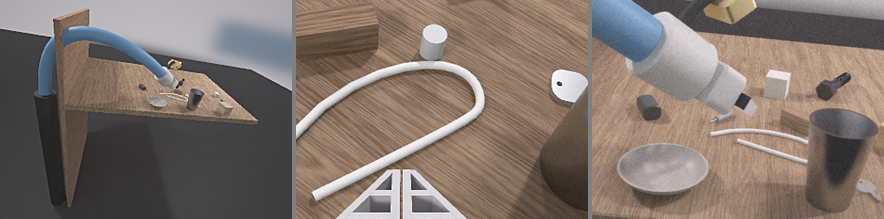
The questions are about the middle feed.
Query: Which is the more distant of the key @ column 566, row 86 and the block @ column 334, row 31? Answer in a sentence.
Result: The key sits farther back.
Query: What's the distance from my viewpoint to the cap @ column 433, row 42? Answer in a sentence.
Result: It's roughly 23.1 cm from the lens.
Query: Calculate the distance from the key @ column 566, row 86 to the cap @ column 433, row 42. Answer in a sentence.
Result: It's about 9.8 cm.
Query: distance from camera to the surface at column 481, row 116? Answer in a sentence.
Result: The camera is 23.2 cm from the surface at column 481, row 116.
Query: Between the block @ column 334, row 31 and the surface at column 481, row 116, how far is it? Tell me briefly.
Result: Roughly 10.9 cm.
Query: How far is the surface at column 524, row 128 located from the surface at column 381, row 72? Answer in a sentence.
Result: That's roughly 10.0 cm.
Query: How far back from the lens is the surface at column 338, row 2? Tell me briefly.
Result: Around 26.0 cm.
